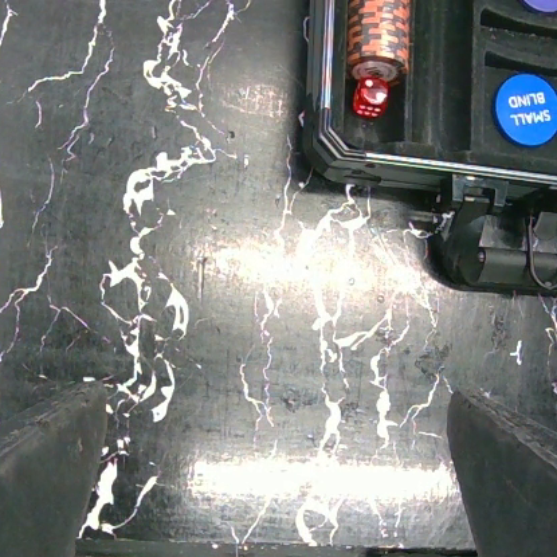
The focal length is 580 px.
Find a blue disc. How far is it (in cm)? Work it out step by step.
Pixel: (529, 108)
Opposite edges: (502, 85), (553, 136)
Apparent size = sqrt((553 - 502)**2 + (136 - 85)**2) = 72 px
Physical size ~ 4.9 cm
Depth = focal length * physical size / apparent size = 580 * 4.9 / 72 = 39.5 cm
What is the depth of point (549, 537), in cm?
9.3
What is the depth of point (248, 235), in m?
0.356
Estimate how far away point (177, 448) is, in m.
0.343
